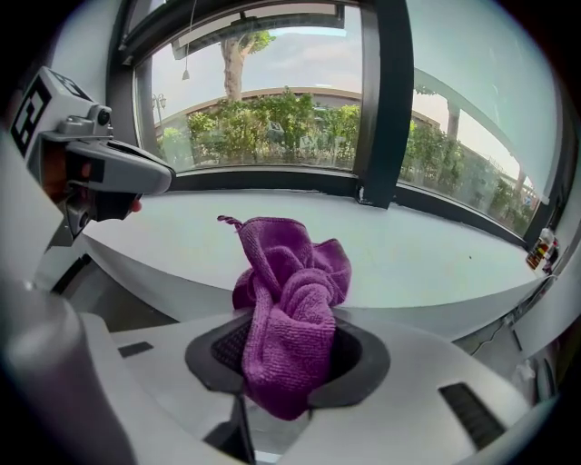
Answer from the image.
The distance between the lens and pixel (x=285, y=300) is 0.089m.
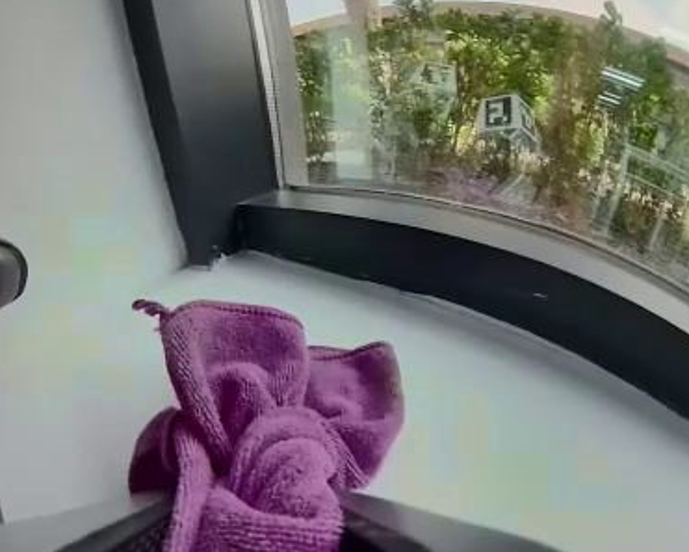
The distance between the lens and pixel (x=60, y=322) is 0.156m.
